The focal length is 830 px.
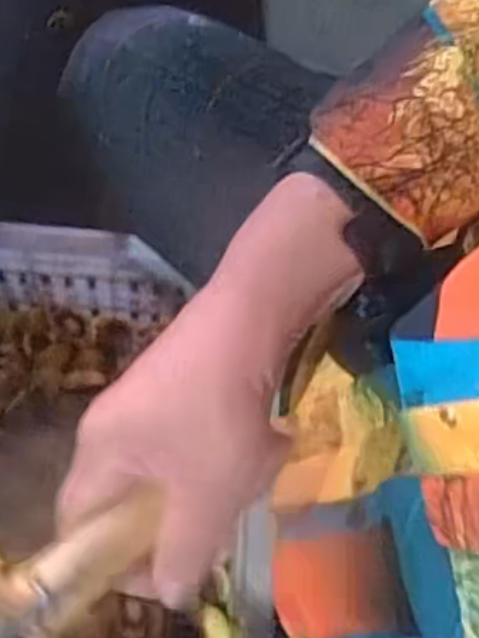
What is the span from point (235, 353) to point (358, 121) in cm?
10.6

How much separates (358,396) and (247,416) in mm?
81

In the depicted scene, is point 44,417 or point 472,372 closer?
point 472,372

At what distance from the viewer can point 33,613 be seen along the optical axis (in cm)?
29.3

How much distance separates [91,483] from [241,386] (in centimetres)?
6.5

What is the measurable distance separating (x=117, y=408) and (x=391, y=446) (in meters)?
0.110

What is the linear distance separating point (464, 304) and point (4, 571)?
18.5cm

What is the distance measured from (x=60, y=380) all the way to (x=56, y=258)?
0.390 ft

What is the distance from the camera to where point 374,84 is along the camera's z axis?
0.348 metres

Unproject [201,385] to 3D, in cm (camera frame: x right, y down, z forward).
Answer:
(-1.4, 2.2, 30.4)

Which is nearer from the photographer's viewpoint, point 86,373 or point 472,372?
point 472,372

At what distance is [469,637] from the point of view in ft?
0.939

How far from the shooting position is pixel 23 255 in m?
0.602

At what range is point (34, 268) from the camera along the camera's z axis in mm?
623

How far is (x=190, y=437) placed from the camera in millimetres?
301

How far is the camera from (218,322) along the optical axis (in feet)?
1.022

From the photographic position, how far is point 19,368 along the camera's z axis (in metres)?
0.684

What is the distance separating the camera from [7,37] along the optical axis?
1.110 m

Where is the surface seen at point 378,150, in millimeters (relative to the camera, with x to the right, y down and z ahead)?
(54, -66, 320)

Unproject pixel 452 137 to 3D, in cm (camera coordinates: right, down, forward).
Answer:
(8.3, -7.1, 32.1)
